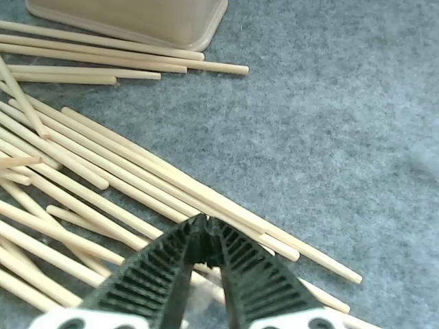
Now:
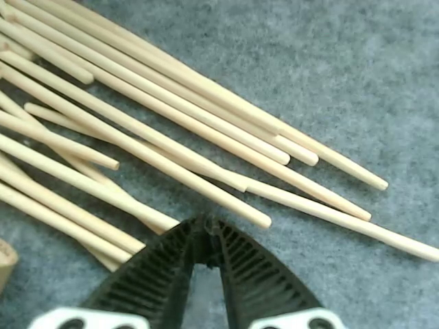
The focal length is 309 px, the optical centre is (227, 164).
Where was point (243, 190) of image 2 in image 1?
hidden
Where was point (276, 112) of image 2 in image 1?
[261, 213]
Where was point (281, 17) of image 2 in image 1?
[264, 136]
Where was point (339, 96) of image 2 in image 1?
[314, 199]
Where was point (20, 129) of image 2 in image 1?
[39, 228]
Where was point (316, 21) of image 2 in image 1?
[292, 139]
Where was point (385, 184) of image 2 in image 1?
[360, 278]
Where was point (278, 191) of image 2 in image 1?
hidden
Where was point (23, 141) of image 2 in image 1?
[42, 239]
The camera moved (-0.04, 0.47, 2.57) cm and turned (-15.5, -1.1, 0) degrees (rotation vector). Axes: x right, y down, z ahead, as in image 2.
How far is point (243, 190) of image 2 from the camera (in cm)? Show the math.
Match in image 1: hidden, so can't triangulate
Estimated depth ≈ 13.0 cm
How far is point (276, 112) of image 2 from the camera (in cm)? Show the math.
Match in image 1: (261, 213)
Lens distortion: small
With the camera's turn undone = (261, 213) rotated by (15.5, 1.1, 0) degrees = (267, 129)
Shift in y = 129 − 112 = 17 px
Pixels from centre = 129 − 164 = -35 px
Depth = (focal length × move down − pixels from centre × move ahead) / shift = (309 × 0.47 − (-35) × 2.57) / 17 = (145.23 − (-89.95)) / 17 = 235.18 / 17 = 13.8 cm
